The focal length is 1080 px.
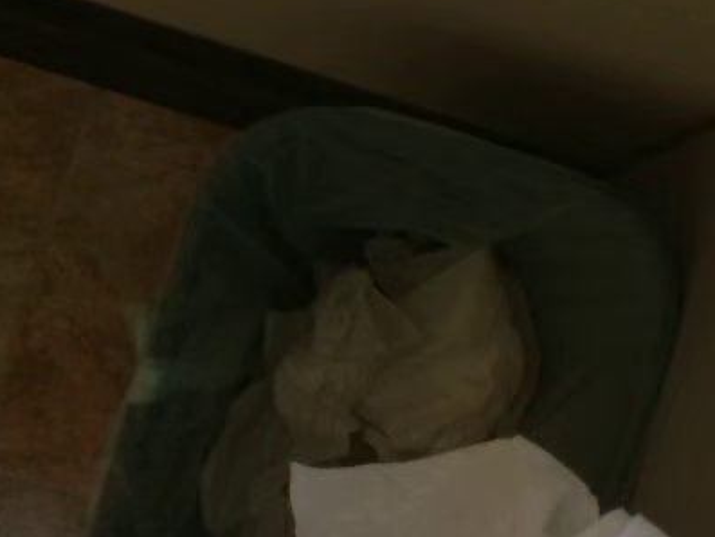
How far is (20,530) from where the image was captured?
912 mm

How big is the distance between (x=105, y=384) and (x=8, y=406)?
0.259 feet

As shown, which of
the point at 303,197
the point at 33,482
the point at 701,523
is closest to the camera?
the point at 701,523

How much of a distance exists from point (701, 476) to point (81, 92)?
0.646m

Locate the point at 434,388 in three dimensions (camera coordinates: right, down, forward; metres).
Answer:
(0.052, 0.080, 0.718)

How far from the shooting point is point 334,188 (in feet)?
1.957

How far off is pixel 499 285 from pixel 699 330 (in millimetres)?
210

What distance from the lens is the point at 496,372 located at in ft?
2.373

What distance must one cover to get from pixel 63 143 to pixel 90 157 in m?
0.025

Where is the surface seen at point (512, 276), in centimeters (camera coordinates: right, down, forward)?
(10.7, 0.5, 73.8)

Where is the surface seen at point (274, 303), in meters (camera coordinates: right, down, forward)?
(-0.056, 0.024, 0.735)

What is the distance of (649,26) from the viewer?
52.5 cm

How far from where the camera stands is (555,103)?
0.702 meters

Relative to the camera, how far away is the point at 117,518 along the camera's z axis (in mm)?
558

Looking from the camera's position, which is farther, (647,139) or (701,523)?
(647,139)

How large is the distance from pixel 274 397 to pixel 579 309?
0.692ft

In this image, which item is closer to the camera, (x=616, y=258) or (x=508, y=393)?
(x=616, y=258)

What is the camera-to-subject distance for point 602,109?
675 millimetres

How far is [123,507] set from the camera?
558 mm

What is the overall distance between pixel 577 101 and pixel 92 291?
1.490 ft

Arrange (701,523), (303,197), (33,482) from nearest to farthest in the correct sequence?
1. (701,523)
2. (303,197)
3. (33,482)

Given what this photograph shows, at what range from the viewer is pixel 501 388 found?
0.725 meters
